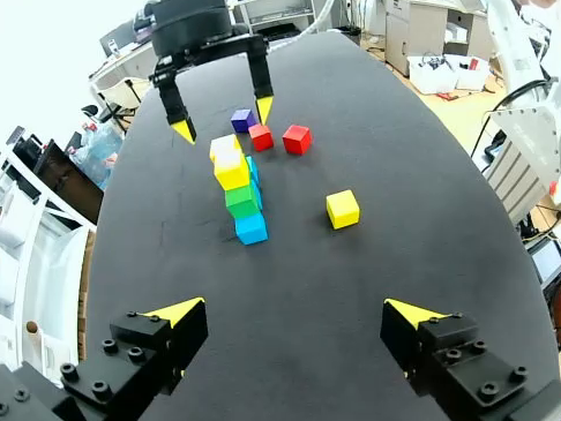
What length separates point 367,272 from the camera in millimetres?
252

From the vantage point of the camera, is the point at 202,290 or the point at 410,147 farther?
the point at 410,147

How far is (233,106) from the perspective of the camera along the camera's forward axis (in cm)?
47.9

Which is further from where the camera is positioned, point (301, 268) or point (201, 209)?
point (201, 209)

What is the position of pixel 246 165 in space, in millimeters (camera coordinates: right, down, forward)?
(-40, -52, 277)

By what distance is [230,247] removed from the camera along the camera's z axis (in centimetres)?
30.6

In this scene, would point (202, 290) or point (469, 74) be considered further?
point (469, 74)

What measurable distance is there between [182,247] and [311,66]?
0.494 meters

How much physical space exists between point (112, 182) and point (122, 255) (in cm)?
21.0

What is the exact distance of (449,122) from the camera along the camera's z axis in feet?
4.356

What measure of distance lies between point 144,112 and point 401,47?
2010 mm

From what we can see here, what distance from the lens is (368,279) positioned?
0.248 metres

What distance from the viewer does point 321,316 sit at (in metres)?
0.239

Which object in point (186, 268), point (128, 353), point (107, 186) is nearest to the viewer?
point (128, 353)

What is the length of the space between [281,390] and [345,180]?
0.898 ft

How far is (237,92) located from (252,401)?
57.2 cm

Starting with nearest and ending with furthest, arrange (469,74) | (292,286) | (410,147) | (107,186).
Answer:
(292,286) < (410,147) < (107,186) < (469,74)

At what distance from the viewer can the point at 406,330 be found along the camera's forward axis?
0.080 meters

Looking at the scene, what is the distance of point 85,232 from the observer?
52.07 inches

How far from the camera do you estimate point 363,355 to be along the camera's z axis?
0.677ft

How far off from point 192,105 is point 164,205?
29.6cm

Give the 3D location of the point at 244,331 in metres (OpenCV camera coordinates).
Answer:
(-0.042, 0.135, 0.246)

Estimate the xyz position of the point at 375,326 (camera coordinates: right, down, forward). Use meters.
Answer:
(0.098, 0.122, 0.219)
